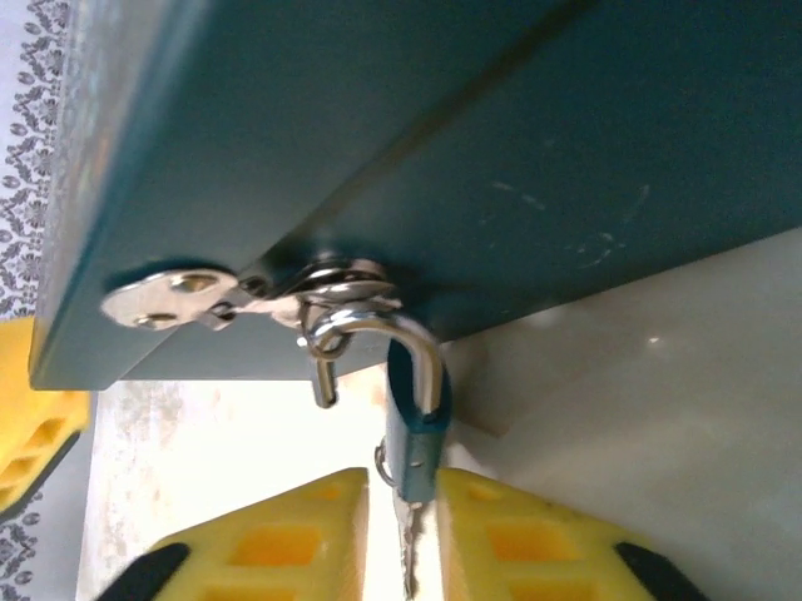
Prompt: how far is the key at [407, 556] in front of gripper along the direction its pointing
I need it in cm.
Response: 0.9cm

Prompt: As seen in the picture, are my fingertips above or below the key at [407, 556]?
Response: above

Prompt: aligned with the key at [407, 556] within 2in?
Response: yep

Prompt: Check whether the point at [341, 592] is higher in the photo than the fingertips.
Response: nope

